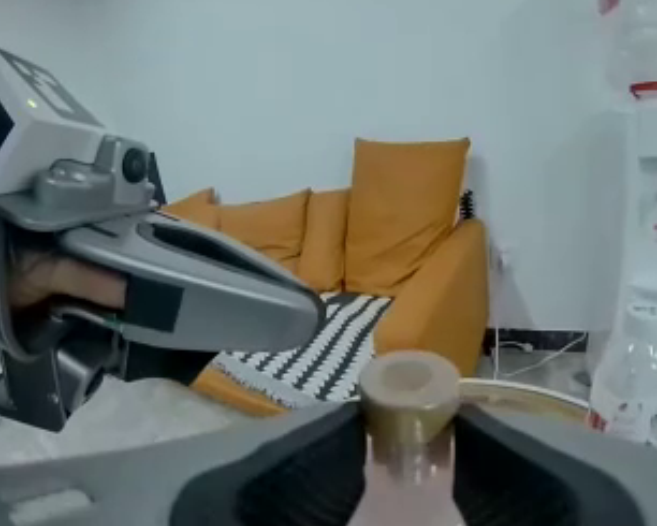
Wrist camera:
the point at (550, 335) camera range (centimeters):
99.8
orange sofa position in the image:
(376, 222)
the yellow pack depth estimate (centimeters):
Not in frame
